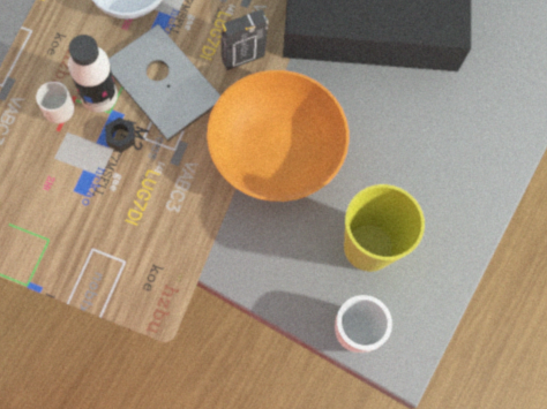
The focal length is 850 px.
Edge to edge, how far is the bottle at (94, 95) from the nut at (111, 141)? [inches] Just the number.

1

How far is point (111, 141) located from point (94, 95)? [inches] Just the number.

2

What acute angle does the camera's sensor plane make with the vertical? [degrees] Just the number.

72

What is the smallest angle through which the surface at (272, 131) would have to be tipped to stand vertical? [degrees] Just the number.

90

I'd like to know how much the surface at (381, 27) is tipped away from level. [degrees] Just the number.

0

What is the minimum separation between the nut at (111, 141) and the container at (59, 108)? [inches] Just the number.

2

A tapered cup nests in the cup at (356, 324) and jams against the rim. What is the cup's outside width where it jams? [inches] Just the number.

2

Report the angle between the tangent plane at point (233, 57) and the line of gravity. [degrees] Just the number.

0

